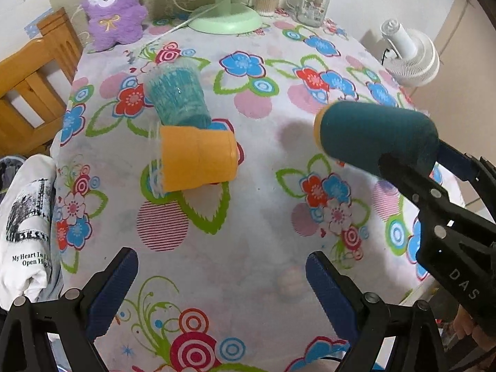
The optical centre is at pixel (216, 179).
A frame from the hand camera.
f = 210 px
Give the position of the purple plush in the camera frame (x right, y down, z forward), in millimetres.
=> (-238, -339, 304)
